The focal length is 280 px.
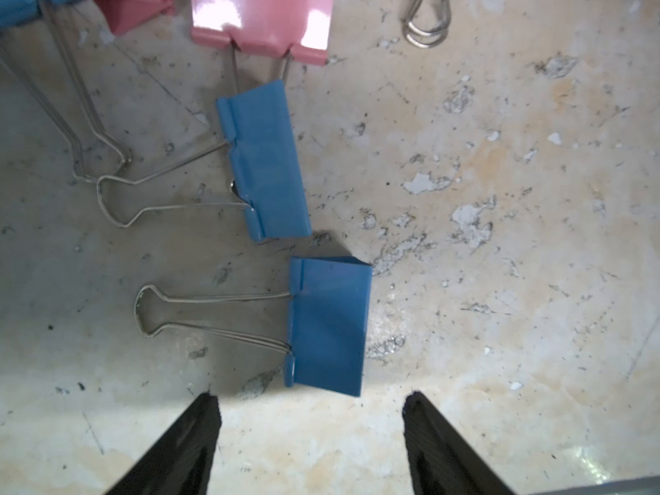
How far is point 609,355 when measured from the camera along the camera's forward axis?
0.166m

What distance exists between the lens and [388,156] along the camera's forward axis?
12.9cm

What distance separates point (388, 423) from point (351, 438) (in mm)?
20

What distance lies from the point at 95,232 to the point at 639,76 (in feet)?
0.885

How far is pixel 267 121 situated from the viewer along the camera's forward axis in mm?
97

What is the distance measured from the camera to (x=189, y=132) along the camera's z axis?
4.36 inches

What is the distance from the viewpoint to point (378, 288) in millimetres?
135

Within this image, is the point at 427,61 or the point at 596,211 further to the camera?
the point at 596,211

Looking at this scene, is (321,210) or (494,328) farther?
(494,328)

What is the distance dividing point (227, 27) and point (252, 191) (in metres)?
0.055

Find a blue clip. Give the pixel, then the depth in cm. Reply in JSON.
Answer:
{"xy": [327, 326], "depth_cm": 11.1}

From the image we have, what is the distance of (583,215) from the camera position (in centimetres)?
15.3

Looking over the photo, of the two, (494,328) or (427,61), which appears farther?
(494,328)

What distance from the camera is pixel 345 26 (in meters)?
0.119

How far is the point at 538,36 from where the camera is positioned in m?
0.137

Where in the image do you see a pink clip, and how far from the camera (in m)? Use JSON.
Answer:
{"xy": [262, 30], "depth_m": 0.101}

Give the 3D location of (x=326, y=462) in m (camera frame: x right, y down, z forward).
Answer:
(-0.002, 0.102, 0.139)

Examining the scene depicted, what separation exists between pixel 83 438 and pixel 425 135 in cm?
19.9

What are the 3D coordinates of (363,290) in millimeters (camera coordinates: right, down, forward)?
(13, 16, 109)
